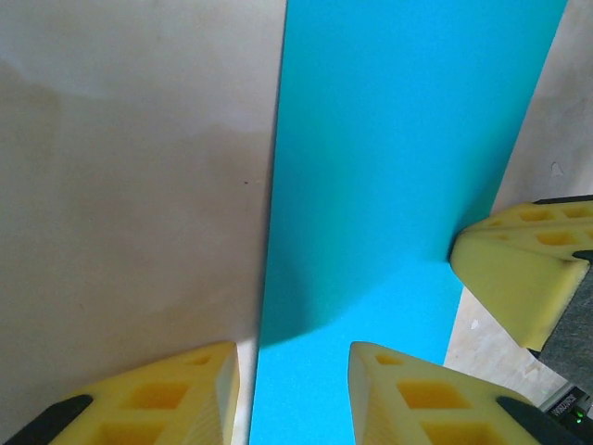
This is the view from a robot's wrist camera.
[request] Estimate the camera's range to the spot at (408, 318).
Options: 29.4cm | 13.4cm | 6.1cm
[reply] 13.4cm
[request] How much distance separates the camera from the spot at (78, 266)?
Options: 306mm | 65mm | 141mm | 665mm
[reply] 65mm
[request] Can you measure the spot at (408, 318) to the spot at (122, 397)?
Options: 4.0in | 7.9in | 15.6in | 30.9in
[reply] 4.0in
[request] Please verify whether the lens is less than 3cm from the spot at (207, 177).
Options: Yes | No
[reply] No
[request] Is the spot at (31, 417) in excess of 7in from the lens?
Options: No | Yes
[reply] No
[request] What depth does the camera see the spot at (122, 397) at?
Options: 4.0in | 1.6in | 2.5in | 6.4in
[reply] 2.5in
